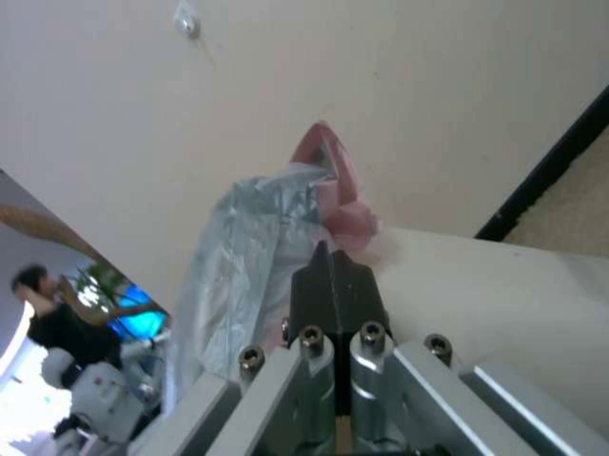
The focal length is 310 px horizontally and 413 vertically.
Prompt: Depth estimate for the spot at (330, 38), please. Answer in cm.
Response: 66.0cm.

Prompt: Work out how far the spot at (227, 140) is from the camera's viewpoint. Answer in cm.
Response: 74.8cm.

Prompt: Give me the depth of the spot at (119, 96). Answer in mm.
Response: 740mm.

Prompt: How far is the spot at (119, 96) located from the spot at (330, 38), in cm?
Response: 51.0cm.

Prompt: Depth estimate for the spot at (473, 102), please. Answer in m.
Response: 0.675m.

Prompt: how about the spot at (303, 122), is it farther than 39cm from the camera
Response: Yes.

